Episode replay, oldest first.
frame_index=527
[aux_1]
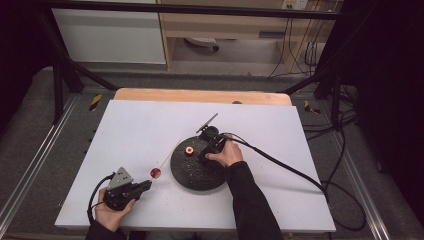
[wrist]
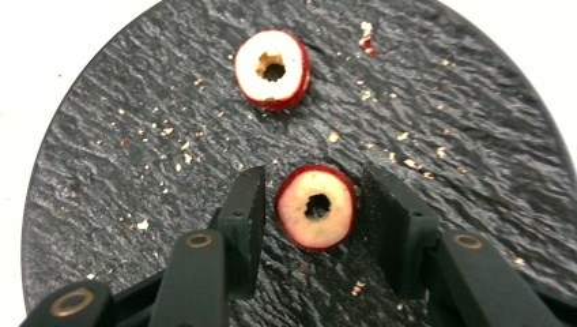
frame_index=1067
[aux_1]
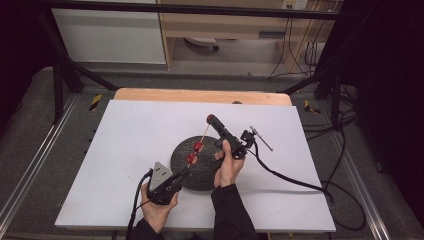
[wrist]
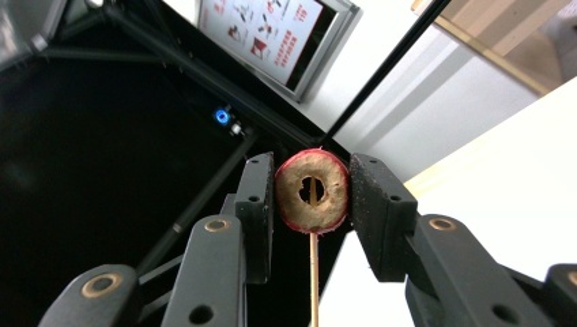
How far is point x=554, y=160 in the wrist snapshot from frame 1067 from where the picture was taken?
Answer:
I'd say 265 mm.
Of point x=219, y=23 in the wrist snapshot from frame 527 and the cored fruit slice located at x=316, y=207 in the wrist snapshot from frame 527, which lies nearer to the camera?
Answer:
The cored fruit slice located at x=316, y=207 in the wrist snapshot from frame 527 is closer.
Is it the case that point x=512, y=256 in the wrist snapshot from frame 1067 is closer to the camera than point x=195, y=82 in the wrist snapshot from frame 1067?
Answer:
Yes.
